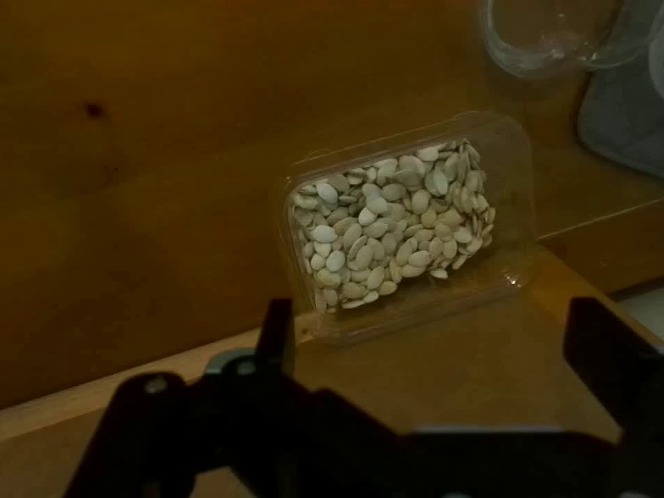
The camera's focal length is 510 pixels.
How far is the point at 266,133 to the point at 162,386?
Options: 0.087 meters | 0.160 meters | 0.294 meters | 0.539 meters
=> 0.294 meters
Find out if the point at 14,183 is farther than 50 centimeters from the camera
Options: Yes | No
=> No
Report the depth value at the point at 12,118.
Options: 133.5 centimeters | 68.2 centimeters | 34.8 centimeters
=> 34.8 centimeters
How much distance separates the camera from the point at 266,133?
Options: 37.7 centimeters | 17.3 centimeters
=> 37.7 centimeters
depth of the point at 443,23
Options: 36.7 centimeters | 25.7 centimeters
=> 36.7 centimeters
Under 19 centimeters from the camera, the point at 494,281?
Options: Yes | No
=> No
